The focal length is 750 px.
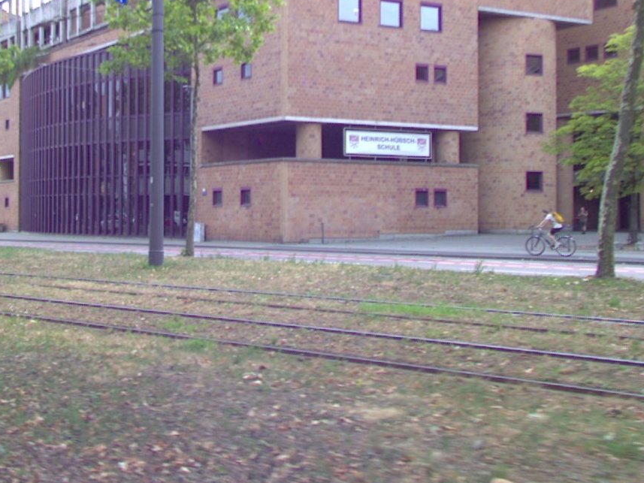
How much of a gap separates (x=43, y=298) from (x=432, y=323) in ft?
21.6

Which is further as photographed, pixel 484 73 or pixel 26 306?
pixel 484 73

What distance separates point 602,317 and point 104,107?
130 feet

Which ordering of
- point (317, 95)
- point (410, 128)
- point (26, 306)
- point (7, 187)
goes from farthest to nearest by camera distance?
1. point (7, 187)
2. point (410, 128)
3. point (317, 95)
4. point (26, 306)

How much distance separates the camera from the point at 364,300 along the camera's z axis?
1241 cm

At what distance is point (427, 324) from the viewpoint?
32.6ft

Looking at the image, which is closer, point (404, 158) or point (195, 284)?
point (195, 284)

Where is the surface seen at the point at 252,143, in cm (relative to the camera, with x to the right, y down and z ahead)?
(-406, -555, 4335)

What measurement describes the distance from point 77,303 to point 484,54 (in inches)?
1500

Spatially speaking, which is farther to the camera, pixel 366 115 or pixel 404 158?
pixel 404 158

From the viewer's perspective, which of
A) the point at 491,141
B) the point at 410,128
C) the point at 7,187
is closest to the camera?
the point at 410,128

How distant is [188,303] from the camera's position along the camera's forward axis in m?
12.0

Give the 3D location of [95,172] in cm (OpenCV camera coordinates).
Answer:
(-1416, -420, 4548)

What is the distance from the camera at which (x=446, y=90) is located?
42.4 metres

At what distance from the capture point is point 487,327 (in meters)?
9.71

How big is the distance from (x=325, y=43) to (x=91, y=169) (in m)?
17.3

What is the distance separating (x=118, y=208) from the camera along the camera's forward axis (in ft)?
147

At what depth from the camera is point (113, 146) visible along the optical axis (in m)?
45.0

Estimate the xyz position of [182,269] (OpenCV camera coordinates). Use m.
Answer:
(-3.29, 0.66, 17.56)

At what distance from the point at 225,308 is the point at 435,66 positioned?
33.1 meters

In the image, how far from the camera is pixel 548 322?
10.4 meters

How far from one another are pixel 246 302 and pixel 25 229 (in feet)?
150

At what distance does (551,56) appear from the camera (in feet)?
152
